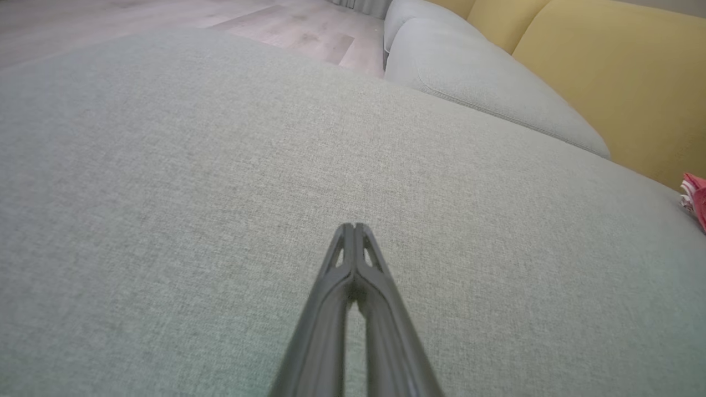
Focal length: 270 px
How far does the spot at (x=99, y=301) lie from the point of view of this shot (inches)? Roughly 4.6 in.
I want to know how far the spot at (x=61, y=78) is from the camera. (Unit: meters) About 0.219 m.
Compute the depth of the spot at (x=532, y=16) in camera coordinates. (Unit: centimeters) Somewhere near 138.7 cm.
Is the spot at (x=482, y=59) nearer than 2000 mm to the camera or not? yes
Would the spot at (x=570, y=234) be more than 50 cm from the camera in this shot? no
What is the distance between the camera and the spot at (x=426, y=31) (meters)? Close to 1.033 m.
